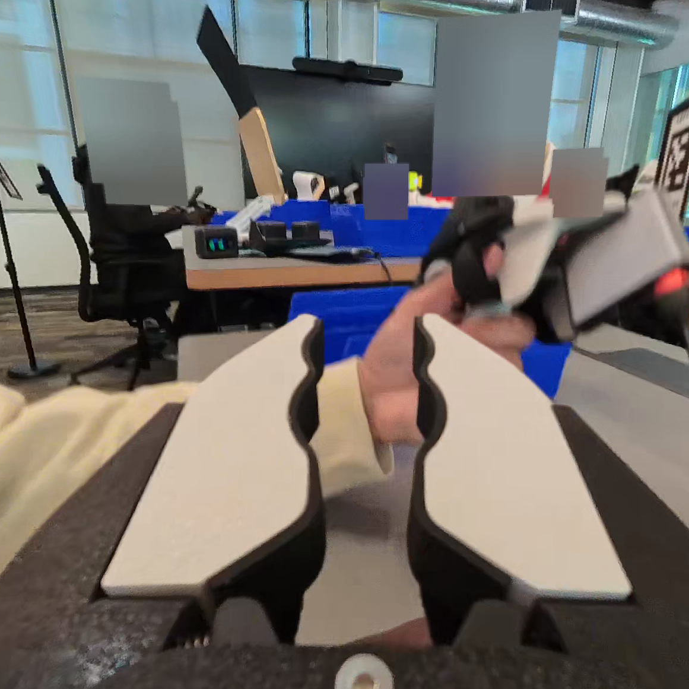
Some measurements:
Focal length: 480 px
what is distance of the spot at pixel column 462, row 387 to the camera
Roughly is fine.
0.1 meters.
Find the real distance, not the image one, between the spot at pixel column 278, row 546 and the spot at pixel column 367, row 75.
Options: 4.4 meters | 2.1 meters
4.4 meters
Which is further off, the spot at pixel column 238, row 347 or the spot at pixel column 52, row 17?
Options: the spot at pixel column 52, row 17 | the spot at pixel column 238, row 347
the spot at pixel column 52, row 17
what is distance of the spot at pixel column 367, row 75 to the camera
Options: 3.9 meters | 8.3 meters
3.9 meters
What distance separates the spot at pixel column 44, row 208 from the camera?
Options: 2.3 meters | 4.7 meters
4.7 meters
depth from camera for the spot at pixel column 117, row 24
Options: 18.7 meters | 7.2 meters | 11.6 meters | 4.4 meters
4.4 meters
How far is the spot at pixel column 462, row 387 away from the spot at pixel column 44, row 208?
Options: 2.8 meters | 5.6 meters
5.6 meters
